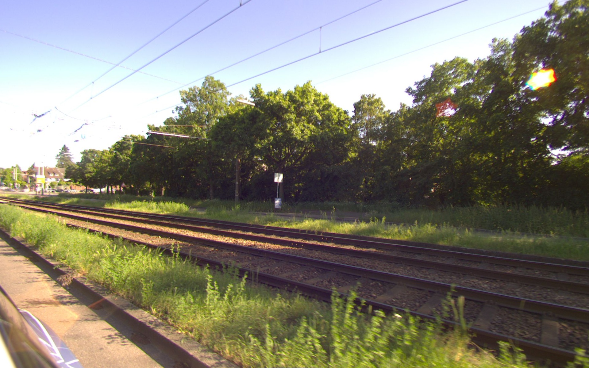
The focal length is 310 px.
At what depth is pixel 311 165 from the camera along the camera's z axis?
34249 millimetres

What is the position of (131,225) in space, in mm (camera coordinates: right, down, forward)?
(-7390, 1938, 14252)

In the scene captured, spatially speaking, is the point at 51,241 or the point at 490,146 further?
the point at 490,146

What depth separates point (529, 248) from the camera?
287 inches

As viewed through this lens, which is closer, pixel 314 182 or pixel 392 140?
pixel 392 140

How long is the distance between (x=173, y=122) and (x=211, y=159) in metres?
6.72

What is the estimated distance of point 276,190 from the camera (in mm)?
32871

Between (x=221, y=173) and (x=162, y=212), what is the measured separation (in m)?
21.4

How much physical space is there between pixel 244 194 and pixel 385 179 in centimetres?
1912

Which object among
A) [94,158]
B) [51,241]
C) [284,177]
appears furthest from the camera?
[94,158]

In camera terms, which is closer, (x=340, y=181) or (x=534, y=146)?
(x=534, y=146)

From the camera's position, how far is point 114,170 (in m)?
57.5

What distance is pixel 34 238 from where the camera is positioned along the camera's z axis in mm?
7421

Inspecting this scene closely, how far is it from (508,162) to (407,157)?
8.46 metres

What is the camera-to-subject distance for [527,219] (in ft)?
45.5

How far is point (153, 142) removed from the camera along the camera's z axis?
42.3 metres

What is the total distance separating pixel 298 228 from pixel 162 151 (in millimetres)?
29539

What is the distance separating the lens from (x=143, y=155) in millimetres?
45997

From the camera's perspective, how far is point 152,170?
46895 mm

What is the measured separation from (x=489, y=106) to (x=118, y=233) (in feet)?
68.0

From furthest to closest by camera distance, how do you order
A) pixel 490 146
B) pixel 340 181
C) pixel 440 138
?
pixel 340 181
pixel 440 138
pixel 490 146

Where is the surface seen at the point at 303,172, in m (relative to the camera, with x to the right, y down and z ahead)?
(1.50, -1.16, 33.38)

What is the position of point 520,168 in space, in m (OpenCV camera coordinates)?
(15.05, -0.94, 20.01)
